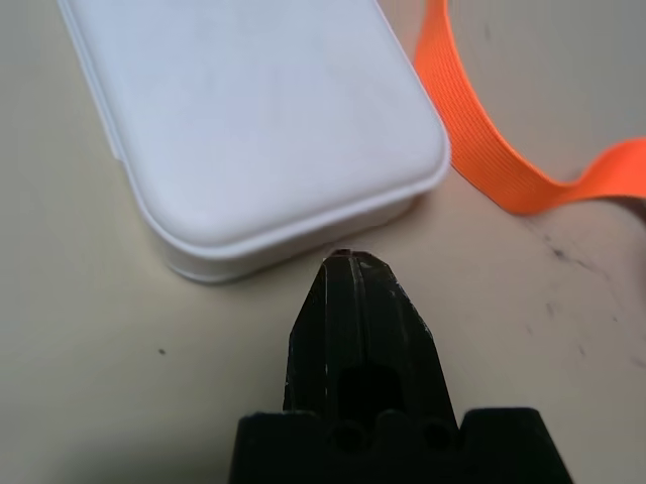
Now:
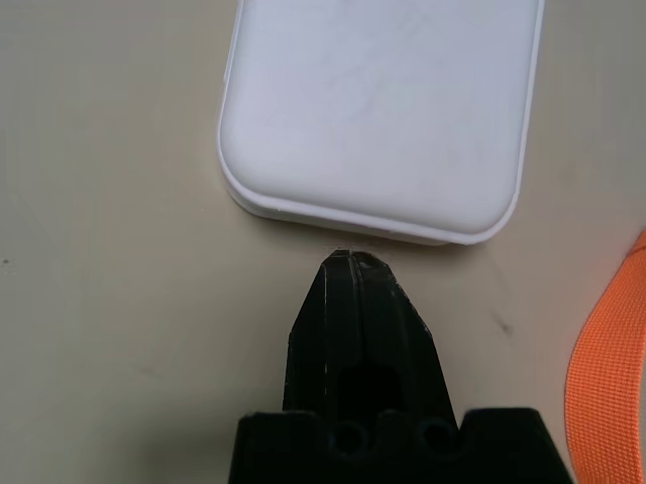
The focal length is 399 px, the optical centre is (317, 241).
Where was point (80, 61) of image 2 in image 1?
out of view
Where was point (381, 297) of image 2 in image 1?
on the gripper
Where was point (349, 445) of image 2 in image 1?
on the gripper
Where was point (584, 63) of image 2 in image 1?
out of view
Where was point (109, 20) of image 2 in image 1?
out of view
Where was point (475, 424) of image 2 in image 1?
on the gripper
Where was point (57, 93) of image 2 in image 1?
out of view
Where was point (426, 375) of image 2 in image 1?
on the gripper
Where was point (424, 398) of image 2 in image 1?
on the gripper
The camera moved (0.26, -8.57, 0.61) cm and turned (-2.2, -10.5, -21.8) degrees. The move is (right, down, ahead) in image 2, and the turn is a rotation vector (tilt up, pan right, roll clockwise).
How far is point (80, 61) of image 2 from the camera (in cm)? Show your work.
In image 1: out of view, so can't triangulate
Depth by eye ≈ 12.2 cm
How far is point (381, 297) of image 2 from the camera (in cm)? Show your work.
In image 1: it moves with the camera, so can't triangulate
Depth by eye ≈ 9.0 cm
